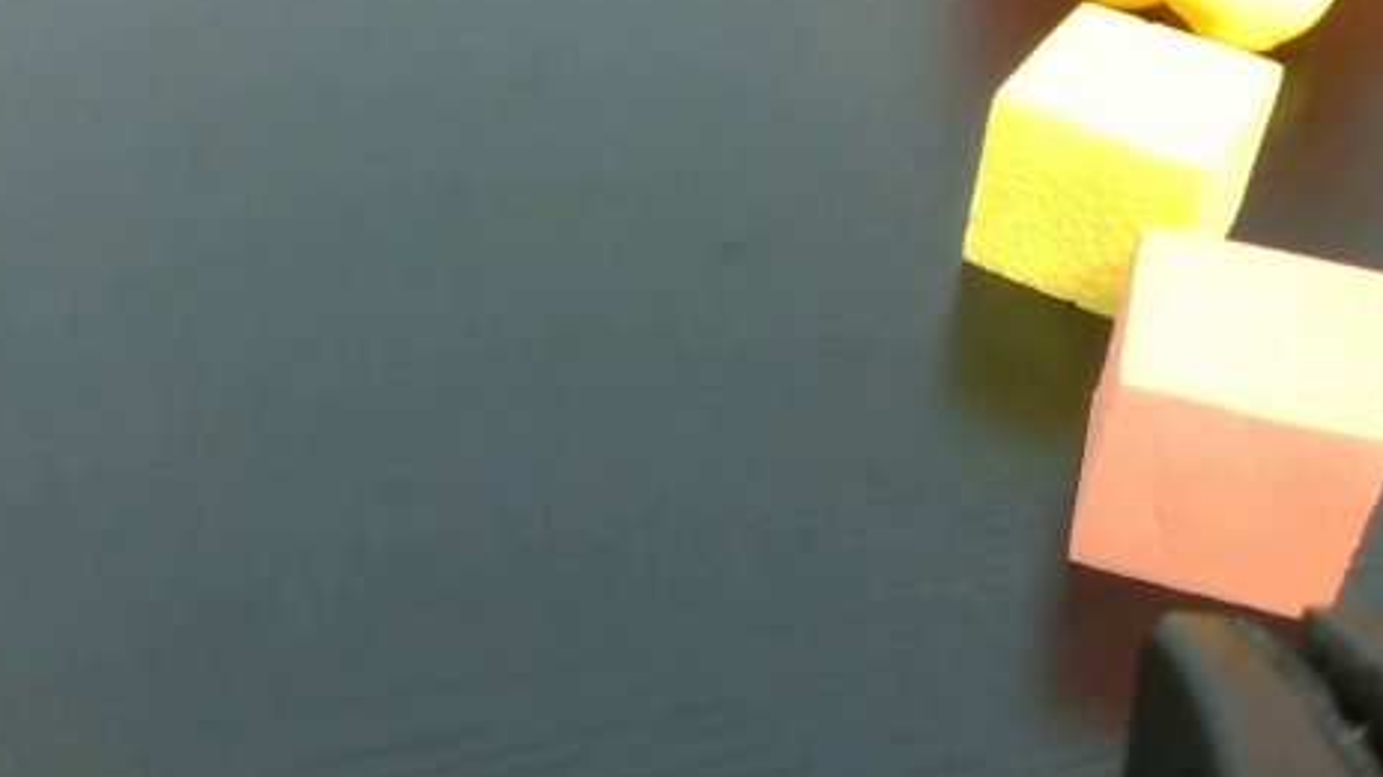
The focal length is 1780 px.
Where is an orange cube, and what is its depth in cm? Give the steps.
Position in the image: (1247, 416)
Opposite edges: (1210, 595), (1283, 253)
Apparent size = √((1283 - 1210)² + (595 - 253)²) = 350 px
True size ≈ 4.7 cm
Distance = focal length · true size / apparent size = 1780 · 4.7 / 350 = 23.9 cm
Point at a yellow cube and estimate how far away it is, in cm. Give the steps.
Position in the image: (1127, 124)
Opposite edges: (1068, 299), (1158, 27)
Apparent size = √((1158 - 1068)² + (299 - 27)²) = 287 px
True size ≈ 4.6 cm
Distance = focal length · true size / apparent size = 1780 · 4.6 / 287 = 28.5 cm
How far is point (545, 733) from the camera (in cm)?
22.8
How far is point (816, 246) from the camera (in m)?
0.300
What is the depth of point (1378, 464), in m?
0.222
